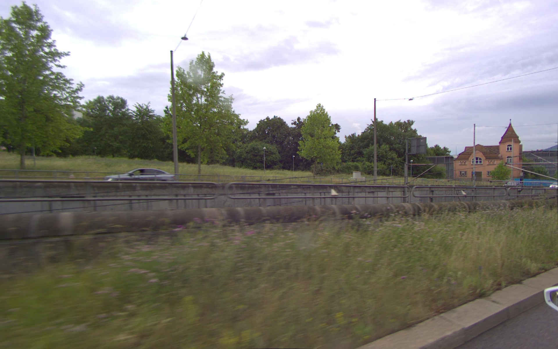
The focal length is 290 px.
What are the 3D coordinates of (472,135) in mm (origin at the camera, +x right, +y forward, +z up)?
(37109, 55567, 7582)

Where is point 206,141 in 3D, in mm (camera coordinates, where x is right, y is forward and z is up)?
(-7926, 30234, 3582)

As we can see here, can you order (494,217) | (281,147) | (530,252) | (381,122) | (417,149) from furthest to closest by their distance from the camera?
(381,122)
(281,147)
(417,149)
(494,217)
(530,252)

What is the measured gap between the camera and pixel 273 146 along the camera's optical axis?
178ft

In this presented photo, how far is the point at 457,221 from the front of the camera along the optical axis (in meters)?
6.25

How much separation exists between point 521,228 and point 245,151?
50713mm

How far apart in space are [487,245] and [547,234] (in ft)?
7.37

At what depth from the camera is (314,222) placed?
15.2ft

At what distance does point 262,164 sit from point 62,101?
103 feet

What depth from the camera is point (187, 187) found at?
14.9 metres

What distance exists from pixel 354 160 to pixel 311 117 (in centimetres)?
3505

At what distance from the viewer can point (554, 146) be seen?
114ft

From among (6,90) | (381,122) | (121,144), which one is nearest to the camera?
(6,90)

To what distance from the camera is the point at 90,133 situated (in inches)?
1985

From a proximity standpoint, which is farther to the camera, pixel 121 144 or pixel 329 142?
pixel 121 144

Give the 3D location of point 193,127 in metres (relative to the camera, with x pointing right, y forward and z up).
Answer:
(-8.43, 27.37, 4.50)

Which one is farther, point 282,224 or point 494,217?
point 494,217

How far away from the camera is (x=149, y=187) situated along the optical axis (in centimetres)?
1378

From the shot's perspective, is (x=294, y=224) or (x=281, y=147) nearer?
(x=294, y=224)

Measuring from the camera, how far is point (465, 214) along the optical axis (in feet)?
21.8

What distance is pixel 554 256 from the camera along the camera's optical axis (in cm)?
494

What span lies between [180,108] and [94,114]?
33.1 meters

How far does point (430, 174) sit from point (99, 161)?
66528 millimetres
